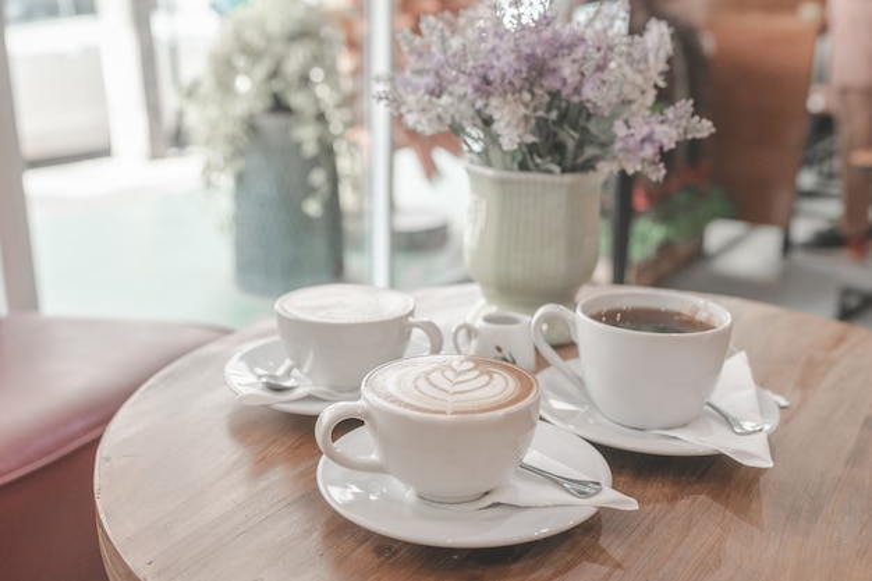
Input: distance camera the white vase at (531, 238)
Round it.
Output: It's 1.04 m away.
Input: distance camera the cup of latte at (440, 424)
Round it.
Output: It's 0.74 m away.
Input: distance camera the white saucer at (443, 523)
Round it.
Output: It's 0.76 m away.
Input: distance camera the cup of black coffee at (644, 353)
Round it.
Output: It's 0.84 m away.
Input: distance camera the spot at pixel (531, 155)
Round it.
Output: It's 1.02 m away.
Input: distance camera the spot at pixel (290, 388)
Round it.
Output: It's 0.92 m away.
